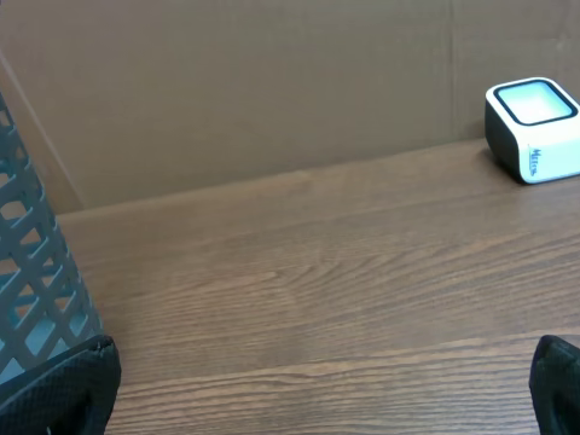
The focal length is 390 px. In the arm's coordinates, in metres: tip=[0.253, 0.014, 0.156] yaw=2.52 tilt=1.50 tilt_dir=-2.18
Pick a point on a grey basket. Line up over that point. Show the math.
Grey basket: at (11, 307)
Going straight down, the gripper lands: below the picture
Offset right in the picture ≈ -0.185 m
Offset up in the picture ≈ 0.097 m
Picture right, in the arm's axes = (cos(yaw), sin(yaw)) = (cos(2.52), sin(2.52)) = (-0.813, 0.582)
Picture up, in the arm's axes = (-sin(yaw), cos(yaw)) = (-0.582, -0.813)
Move = offset right × picture right + offset up × picture up = -0.185 × (-0.813, 0.582) + 0.097 × (-0.582, -0.813) = (0.094, -0.187) m
New position = tip + move = (0.253, 0.014) + (0.094, -0.187) = (0.347, -0.173) m
Distance to move = √(0.094² + (-0.187)²) = 0.209 m
Already lined up (within 0.02 m)? 0.209 ≥ 0.02, so no
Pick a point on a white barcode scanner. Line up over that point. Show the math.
White barcode scanner: at (540, 127)
Going straight down, the gripper lands: below the picture
Offset right in the picture ≈ 0.231 m
Offset up in the picture ≈ 0.364 m
Picture right, in the arm's axes = (cos(yaw), sin(yaw)) = (cos(2.52), sin(2.52)) = (-0.813, 0.582)
Picture up, in the arm's axes = (-sin(yaw), cos(yaw)) = (-0.582, -0.813)
Move = offset right × picture right + offset up × picture up = 0.231 × (-0.813, 0.582) + 0.364 × (-0.582, -0.813) = (-0.400, -0.161) m
New position = tip + move = (0.253, 0.014) + (-0.400, -0.161) = (-0.147, -0.147) m
Distance to move = √((-0.400)² + (-0.161)²) = 0.431 m
Already lined up (within 0.02 m)? 0.431 ≥ 0.02, so no
